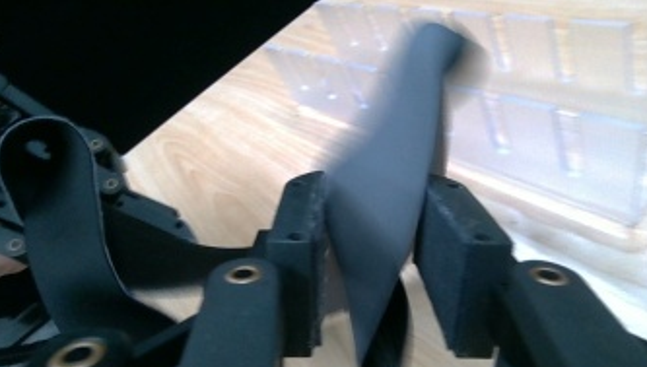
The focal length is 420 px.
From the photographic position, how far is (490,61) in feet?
0.910

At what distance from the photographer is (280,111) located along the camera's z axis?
1.356 ft

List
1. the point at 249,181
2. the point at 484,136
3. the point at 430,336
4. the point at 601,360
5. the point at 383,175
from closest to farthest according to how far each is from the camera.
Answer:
1. the point at 601,360
2. the point at 383,175
3. the point at 430,336
4. the point at 484,136
5. the point at 249,181

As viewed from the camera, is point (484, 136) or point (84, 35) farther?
point (84, 35)

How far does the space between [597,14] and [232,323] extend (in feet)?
1.212

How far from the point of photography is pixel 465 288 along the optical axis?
7.4 centimetres

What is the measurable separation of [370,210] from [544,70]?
0.669 ft

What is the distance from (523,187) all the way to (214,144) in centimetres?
29.4

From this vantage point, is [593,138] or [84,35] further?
[84,35]

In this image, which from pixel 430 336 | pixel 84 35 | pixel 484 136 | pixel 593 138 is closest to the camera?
pixel 593 138

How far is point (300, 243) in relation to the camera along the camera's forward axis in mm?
76

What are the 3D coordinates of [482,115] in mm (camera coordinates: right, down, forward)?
(84, -36, 219)

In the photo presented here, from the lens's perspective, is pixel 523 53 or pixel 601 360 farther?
pixel 523 53

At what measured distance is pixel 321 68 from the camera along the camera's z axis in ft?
1.060

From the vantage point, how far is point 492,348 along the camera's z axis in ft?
0.255

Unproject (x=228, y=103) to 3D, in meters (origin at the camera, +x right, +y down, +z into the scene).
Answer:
(-0.104, -0.087, 0.469)

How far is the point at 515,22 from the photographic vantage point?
0.240 metres

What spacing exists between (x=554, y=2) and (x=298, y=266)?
37.4 centimetres

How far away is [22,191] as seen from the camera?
0.144 meters

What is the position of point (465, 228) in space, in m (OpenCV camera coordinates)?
(0.026, 0.008, 0.077)

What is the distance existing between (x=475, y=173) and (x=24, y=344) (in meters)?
1.332

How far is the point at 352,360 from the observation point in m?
0.219

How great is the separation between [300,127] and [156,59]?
707 mm
